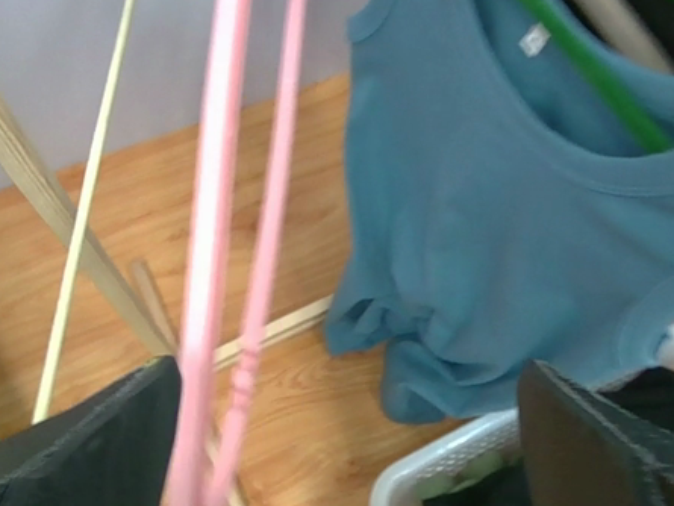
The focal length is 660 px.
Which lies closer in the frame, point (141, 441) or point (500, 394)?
point (141, 441)

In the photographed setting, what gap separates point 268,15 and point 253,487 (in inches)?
18.30

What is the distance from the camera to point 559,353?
1.385ft

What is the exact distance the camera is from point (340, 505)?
0.592 m

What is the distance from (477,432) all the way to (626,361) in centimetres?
17.9

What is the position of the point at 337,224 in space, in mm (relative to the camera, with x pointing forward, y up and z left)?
(719, 30, 0)

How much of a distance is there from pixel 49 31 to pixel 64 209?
34.9cm

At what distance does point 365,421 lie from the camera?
62.6cm

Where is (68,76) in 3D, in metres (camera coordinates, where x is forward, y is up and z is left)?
(0.637, 0.167, 0.255)

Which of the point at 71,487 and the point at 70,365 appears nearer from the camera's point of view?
the point at 71,487

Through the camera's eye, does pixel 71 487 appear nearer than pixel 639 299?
Yes

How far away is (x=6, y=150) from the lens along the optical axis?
26.2 cm

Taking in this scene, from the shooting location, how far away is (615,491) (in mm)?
89

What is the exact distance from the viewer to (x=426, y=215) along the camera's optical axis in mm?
494

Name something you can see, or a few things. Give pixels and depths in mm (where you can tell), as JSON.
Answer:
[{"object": "bare pink hanger", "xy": [221, 223]}, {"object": "green hanger", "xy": [623, 105]}, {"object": "white basket", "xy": [411, 482], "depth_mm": 506}]

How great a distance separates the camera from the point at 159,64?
0.672 metres

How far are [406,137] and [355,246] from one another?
4.54 inches

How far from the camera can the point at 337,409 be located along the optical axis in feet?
2.067
